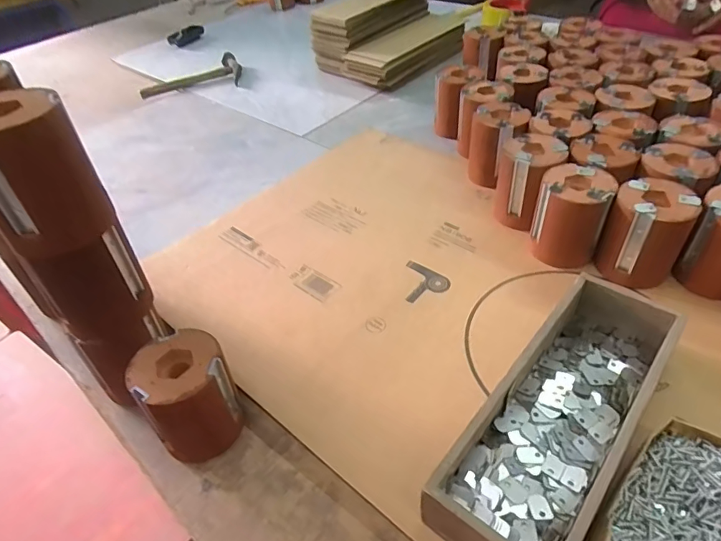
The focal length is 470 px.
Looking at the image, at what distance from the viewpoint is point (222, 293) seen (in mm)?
580

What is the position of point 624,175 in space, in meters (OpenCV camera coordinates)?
(0.308, -0.111, 0.553)

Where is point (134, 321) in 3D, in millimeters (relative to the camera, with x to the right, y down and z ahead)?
(-210, 48, 441)

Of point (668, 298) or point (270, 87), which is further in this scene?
point (270, 87)

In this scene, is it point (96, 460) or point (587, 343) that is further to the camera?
point (96, 460)

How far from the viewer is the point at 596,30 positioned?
873 mm

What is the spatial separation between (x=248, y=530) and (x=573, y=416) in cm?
28.8

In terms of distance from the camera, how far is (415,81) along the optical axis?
1006 millimetres

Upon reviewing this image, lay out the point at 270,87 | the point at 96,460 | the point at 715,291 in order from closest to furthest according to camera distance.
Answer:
the point at 715,291, the point at 96,460, the point at 270,87

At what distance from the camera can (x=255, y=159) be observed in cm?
84.4

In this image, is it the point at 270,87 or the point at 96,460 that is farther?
the point at 270,87

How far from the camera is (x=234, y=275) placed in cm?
60.1

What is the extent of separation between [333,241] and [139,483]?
0.424 m

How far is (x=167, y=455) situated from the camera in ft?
1.467

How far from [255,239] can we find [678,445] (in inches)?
20.41

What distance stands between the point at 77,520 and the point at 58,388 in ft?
0.806

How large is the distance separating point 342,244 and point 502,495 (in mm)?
375

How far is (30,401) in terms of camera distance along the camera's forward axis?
0.800m

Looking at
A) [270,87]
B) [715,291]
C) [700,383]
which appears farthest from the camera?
[270,87]

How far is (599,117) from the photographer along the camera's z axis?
64.5cm

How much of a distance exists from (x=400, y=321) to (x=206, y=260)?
0.271 metres

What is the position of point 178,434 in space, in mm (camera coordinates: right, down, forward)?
(-161, 144, 418)

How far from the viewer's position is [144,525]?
616mm
